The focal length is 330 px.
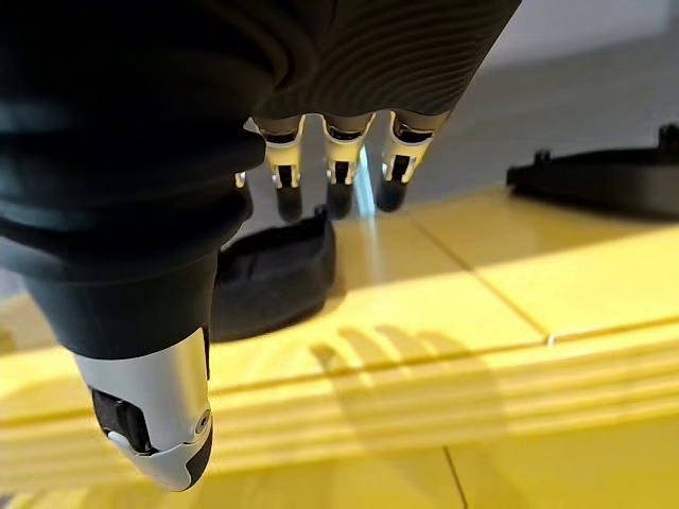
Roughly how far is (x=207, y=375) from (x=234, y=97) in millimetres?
62

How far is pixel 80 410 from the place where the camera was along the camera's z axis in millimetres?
142

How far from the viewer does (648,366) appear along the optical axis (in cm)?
12.3

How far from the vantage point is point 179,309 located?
64 mm

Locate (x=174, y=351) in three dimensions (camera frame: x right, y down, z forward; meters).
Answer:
(-0.030, 0.016, 0.068)

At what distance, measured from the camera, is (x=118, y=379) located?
6.7cm

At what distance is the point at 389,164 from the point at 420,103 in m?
0.07

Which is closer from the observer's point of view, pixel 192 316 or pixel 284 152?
pixel 192 316

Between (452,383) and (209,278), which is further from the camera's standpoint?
(452,383)

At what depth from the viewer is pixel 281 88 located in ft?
0.20

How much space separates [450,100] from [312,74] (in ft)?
0.15

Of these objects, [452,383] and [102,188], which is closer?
[102,188]

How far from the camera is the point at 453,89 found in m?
0.09

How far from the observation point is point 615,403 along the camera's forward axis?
0.422 feet

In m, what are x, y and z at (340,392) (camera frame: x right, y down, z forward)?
(0.007, 0.048, 0.133)

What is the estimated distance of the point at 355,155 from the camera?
0.551 ft

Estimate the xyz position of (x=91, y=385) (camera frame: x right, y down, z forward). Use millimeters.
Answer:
(-48, 24, 70)

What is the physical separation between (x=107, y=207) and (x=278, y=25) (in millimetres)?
36

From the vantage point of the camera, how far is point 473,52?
0.07 metres

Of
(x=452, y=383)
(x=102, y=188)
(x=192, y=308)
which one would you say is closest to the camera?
(x=102, y=188)

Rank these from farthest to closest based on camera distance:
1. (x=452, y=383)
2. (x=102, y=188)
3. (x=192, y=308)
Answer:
1. (x=452, y=383)
2. (x=192, y=308)
3. (x=102, y=188)

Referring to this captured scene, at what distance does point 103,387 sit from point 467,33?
10.2 cm

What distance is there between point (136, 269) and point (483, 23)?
7.8 cm
